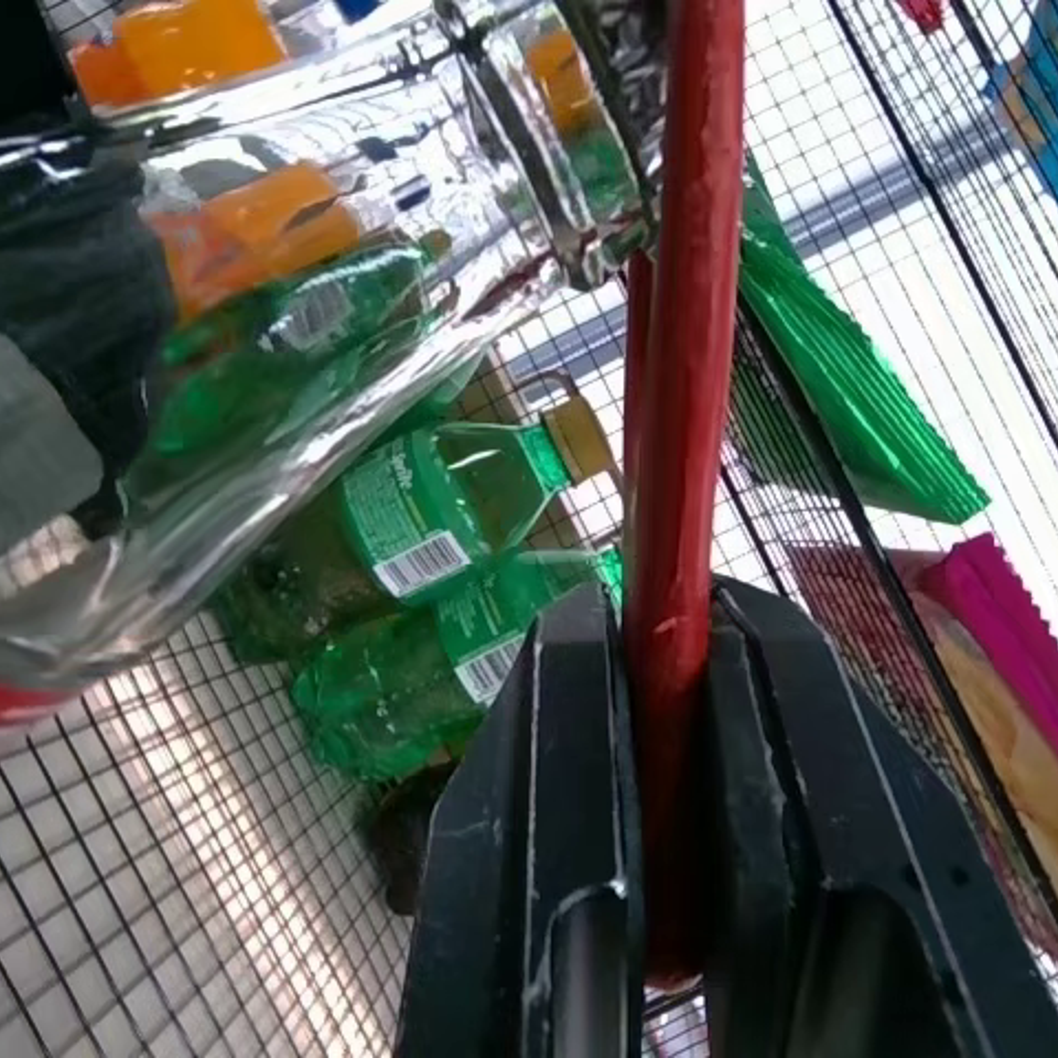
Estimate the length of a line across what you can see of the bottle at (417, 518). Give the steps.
Physical size ≈ 15.6 cm
Edge pixels: (224, 615), (598, 428)
Apparent size = √((598 − 224)² + (615 − 428)²) = 418 px
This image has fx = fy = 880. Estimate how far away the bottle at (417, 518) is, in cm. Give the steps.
Distance from the camera = focal length × physical size ÷ apparent size = 880 × 15.6 ÷ 418 = 32.8 cm
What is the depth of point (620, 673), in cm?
7.6
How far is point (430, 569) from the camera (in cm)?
31.2
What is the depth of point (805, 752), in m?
0.066
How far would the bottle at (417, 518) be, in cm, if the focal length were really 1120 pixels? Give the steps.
Distance from the camera = focal length × physical size ÷ apparent size = 1120 × 15.6 ÷ 418 = 41.8 cm
